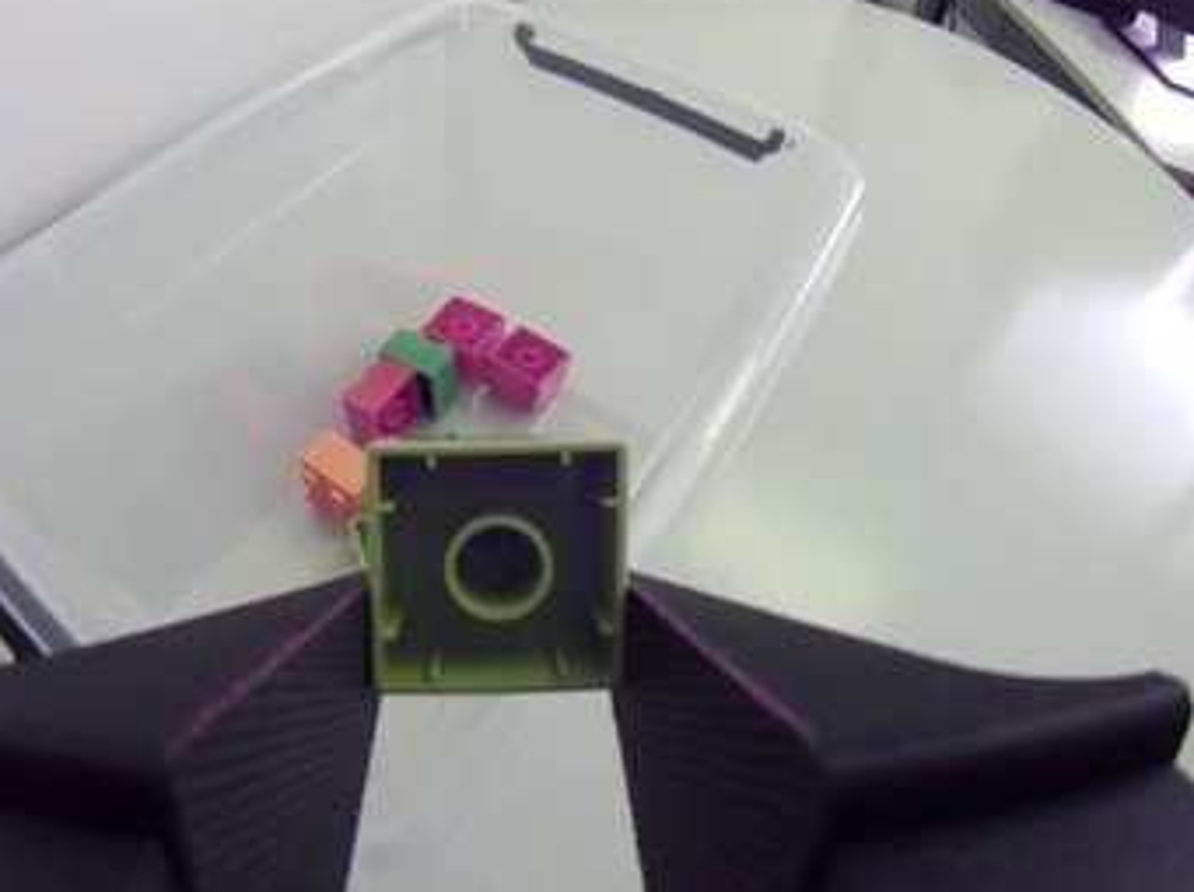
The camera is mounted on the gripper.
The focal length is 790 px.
Is it false that the bricks is closer to the camera than the lime green brick at column 498, row 550? Answer in JSON. Answer: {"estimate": "yes"}
Taking image rows numbered from the top, is the row of the bricks minus the row of the lime green brick at column 498, row 550 negative or positive? Answer in JSON. Answer: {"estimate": "negative"}
To bring the camera into contact with one of the bricks or the lime green brick at column 498, row 550, which needs more travel? Answer in JSON. Answer: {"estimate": "the bricks"}
